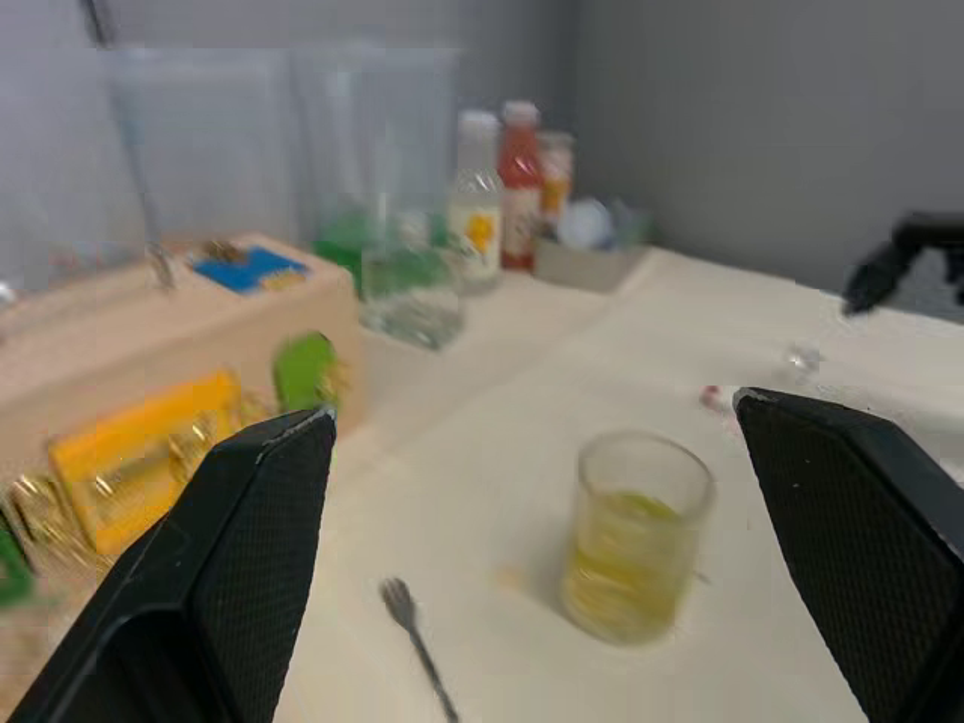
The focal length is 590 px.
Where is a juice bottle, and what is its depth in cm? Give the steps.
Position in the image: (520, 172)
Opposite edges: (520, 101), (520, 268)
Size in the image = 268 - 101 = 167 px
Actual size: about 19.1 cm
Distance from the camera = focal length * actual size / size in the image = 590 * 19.1 / 167 = 67.5 cm
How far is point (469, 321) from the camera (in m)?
0.604
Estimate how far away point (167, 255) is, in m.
0.409
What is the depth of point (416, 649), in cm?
30.2
